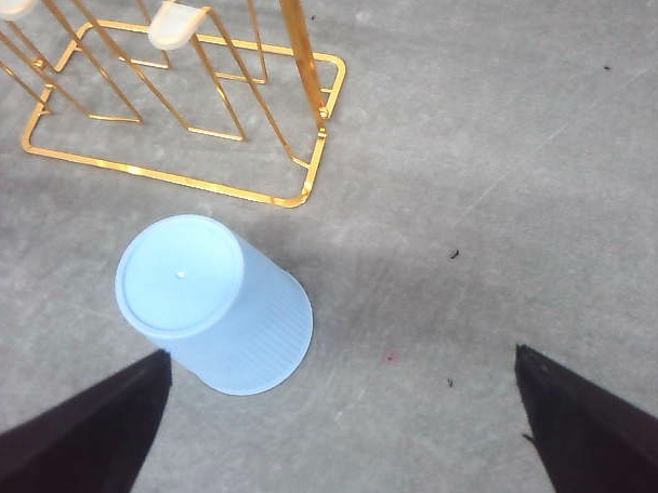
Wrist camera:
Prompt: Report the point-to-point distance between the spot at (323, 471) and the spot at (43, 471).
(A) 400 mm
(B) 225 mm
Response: B

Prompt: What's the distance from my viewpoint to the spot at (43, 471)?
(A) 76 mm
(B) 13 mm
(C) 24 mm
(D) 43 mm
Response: A

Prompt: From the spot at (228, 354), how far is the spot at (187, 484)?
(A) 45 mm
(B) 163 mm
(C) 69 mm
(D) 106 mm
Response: D

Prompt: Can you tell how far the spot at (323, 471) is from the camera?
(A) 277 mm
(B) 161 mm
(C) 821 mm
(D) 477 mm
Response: A

